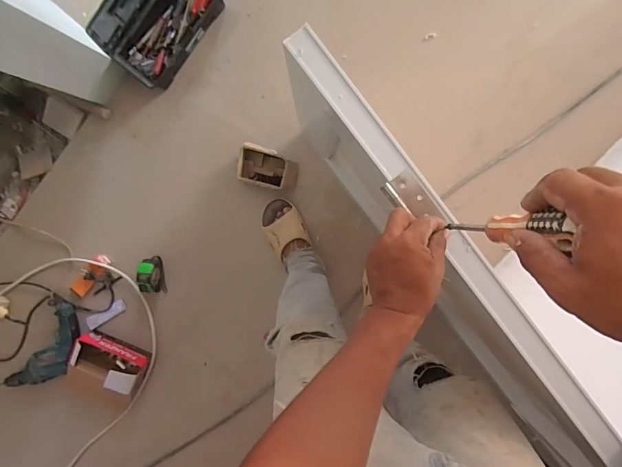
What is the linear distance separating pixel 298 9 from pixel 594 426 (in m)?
0.984

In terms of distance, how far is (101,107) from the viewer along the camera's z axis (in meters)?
1.030

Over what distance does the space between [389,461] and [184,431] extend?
3.237ft

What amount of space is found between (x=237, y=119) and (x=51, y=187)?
1.873 feet

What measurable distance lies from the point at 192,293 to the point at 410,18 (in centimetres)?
92.7

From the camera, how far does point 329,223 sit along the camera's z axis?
43.16 inches

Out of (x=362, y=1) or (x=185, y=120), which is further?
(x=185, y=120)

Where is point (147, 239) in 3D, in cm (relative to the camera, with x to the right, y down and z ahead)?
(-46.2, 1.7, 111.6)

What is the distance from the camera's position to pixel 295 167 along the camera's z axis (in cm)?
102.1

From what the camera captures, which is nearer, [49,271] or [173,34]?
[173,34]

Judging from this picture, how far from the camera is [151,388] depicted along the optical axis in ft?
3.847

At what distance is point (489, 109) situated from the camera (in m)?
1.007

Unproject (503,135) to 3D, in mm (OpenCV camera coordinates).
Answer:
(490, -249, 1001)

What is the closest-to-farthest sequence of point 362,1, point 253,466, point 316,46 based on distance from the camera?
point 253,466, point 316,46, point 362,1

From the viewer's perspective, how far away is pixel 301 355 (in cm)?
63.9

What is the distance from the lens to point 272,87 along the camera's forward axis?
102.1 centimetres

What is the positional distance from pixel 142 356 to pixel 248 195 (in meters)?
0.554

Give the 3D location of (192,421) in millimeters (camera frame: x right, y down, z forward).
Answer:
(-359, 570, 1201)

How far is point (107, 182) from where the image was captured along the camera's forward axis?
1.088 meters

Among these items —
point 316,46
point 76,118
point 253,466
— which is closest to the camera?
point 253,466

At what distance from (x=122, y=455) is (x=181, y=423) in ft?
0.724

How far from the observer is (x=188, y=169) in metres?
1.103

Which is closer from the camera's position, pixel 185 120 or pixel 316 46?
pixel 316 46
